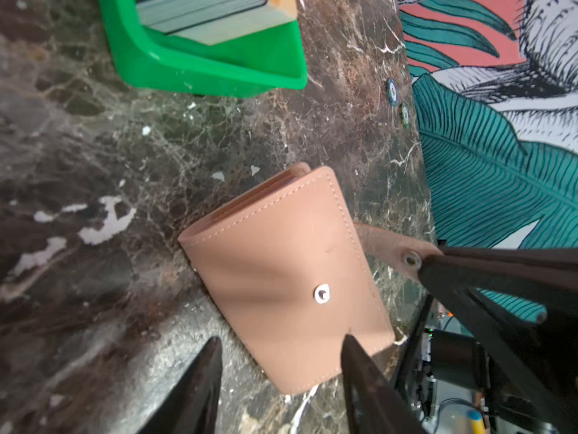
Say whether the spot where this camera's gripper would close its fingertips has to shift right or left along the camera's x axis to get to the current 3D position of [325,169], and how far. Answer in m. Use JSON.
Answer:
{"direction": "right", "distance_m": 0.020}

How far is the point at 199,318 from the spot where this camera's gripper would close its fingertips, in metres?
0.049

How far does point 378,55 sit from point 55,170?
1.307 feet

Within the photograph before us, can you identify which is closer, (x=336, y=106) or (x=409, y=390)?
(x=336, y=106)

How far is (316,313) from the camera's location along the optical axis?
0.124 meters

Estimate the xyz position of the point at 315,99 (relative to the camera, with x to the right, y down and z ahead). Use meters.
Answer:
(0.024, -0.100, 0.218)

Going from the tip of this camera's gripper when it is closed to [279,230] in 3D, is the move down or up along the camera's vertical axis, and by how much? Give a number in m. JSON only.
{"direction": "up", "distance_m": 0.043}

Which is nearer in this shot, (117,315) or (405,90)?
(117,315)

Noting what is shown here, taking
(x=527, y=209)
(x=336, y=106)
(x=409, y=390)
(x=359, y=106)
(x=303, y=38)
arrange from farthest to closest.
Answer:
(x=527, y=209)
(x=409, y=390)
(x=359, y=106)
(x=336, y=106)
(x=303, y=38)

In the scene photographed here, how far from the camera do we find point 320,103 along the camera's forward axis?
224mm

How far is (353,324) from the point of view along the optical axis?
13.0cm

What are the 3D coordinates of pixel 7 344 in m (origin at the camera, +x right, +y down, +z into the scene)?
(-0.089, 0.038, 0.074)

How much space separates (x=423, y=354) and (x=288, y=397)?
0.898ft

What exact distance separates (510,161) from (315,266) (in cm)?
58.0

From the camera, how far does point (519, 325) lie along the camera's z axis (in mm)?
124

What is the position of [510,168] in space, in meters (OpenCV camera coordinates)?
(0.438, -0.090, 0.495)

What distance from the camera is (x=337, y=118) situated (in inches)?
9.68

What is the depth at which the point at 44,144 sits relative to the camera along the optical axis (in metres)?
0.082

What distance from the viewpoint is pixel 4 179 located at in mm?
75

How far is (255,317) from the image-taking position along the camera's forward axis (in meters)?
0.123

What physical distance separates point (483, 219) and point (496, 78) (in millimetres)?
264

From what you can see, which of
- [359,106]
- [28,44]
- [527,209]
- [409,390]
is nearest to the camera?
[28,44]

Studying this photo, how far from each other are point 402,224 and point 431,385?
0.737 ft

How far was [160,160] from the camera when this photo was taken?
11.2cm

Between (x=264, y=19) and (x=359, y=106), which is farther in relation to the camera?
(x=359, y=106)

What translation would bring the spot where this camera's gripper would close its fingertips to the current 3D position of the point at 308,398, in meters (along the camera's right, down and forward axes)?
(0.019, 0.076, 0.087)

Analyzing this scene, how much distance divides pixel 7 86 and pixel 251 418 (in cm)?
17.7
